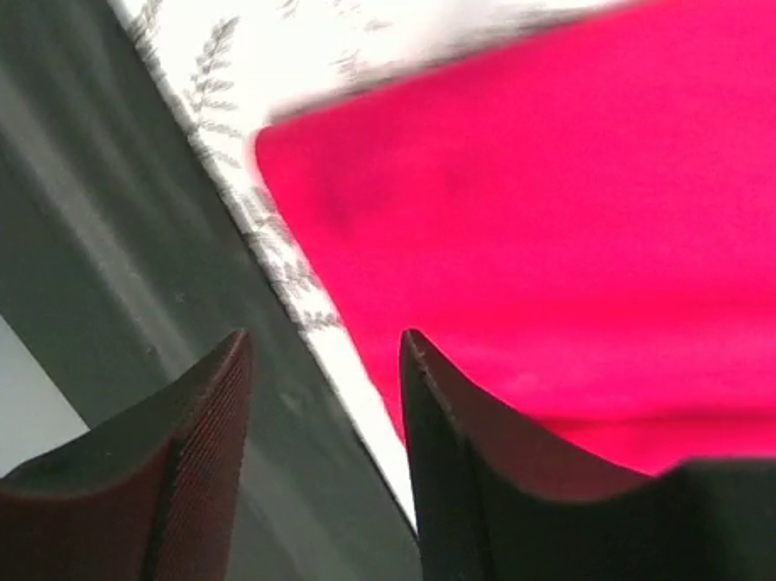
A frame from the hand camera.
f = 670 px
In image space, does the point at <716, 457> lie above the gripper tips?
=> No.
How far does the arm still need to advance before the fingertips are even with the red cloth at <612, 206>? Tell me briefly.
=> Close to 3.6cm.
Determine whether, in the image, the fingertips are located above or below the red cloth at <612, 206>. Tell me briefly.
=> In the image, the fingertips are below the red cloth at <612, 206>.
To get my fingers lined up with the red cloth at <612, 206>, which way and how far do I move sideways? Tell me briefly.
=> 7.3cm right, roughly.
